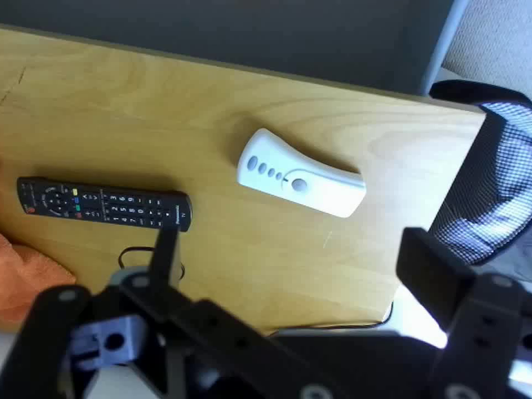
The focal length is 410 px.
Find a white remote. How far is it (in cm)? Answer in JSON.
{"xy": [321, 183], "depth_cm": 40.5}
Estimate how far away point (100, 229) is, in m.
0.529
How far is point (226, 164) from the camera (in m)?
0.450
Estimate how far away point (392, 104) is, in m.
0.386
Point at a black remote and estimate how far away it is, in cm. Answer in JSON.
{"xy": [106, 204], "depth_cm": 47.4}
